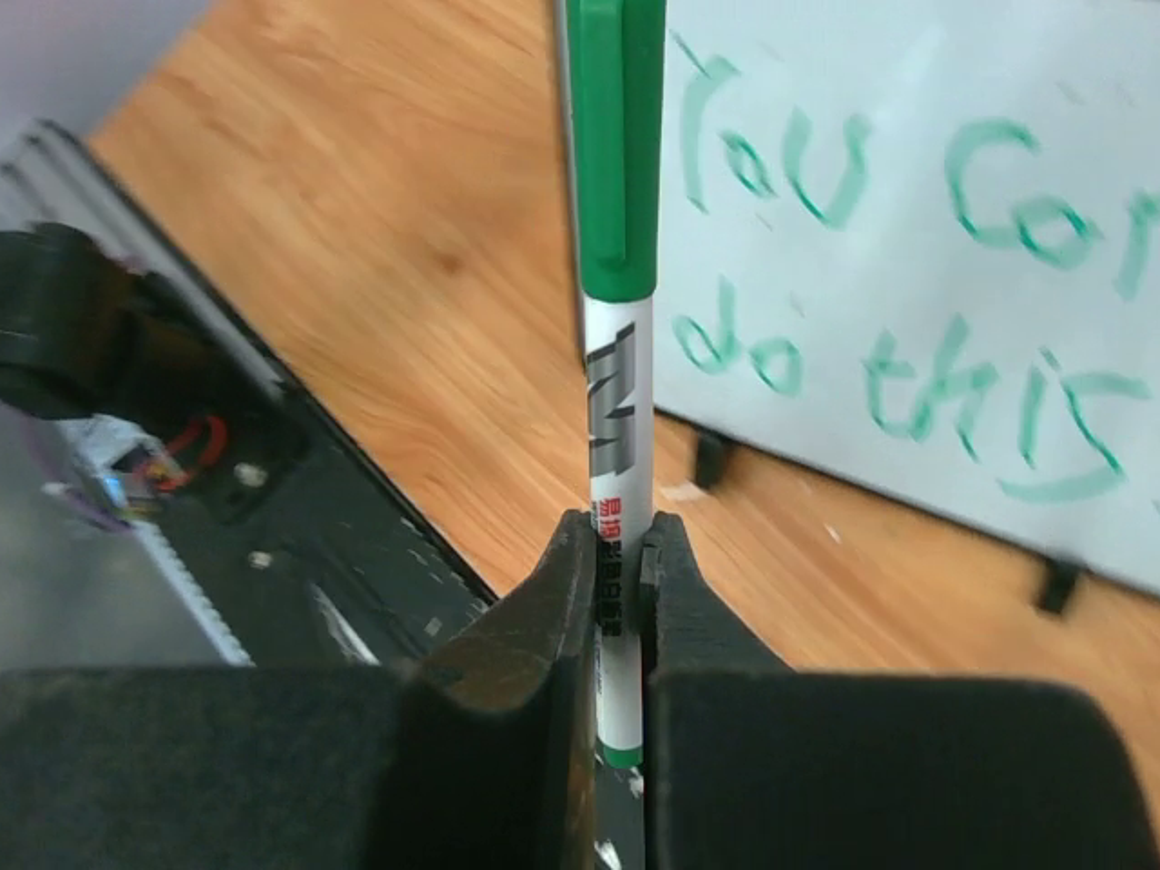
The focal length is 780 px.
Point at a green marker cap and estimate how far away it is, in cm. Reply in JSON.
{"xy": [597, 89], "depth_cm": 9.5}
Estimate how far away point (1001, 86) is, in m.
0.226
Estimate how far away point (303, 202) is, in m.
0.520
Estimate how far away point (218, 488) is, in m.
0.465
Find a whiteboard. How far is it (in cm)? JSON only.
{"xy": [1050, 263], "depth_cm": 24.8}
